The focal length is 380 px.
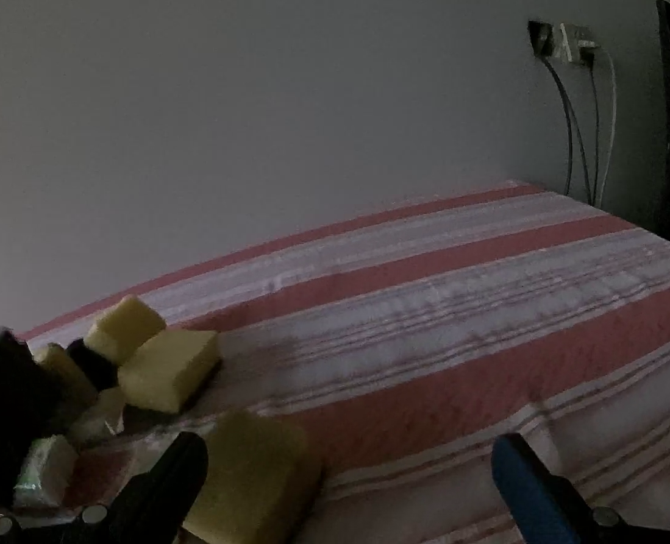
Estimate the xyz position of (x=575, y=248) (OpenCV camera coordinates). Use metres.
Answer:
(0.233, -0.031, 0.314)

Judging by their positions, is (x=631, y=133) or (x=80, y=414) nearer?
(x=80, y=414)

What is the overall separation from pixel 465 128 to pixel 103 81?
53.3cm

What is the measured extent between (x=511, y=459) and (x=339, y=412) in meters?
0.120

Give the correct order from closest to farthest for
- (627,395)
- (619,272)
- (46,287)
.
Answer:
(627,395)
(619,272)
(46,287)

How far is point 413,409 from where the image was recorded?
7.37 inches

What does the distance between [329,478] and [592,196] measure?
0.728 meters

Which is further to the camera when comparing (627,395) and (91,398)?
(91,398)

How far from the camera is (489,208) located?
454 millimetres

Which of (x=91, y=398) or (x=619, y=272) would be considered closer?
(x=91, y=398)

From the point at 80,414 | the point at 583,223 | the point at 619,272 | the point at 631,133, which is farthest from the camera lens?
the point at 631,133

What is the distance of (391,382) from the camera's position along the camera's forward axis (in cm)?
21.0

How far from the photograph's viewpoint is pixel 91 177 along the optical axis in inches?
17.80

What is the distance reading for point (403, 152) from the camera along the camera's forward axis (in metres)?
0.534

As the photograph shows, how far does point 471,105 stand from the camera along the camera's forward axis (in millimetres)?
520

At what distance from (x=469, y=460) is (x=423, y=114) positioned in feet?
1.614

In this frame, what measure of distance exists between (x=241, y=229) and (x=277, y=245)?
85 mm

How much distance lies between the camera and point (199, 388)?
243 mm

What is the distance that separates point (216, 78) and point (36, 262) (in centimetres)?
40.0

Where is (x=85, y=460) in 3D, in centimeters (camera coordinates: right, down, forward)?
(-17.4, 12.1, 19.2)

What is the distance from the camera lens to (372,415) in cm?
19.0

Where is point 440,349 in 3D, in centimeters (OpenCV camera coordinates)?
(6.7, 4.8, 22.8)

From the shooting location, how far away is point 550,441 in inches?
5.65
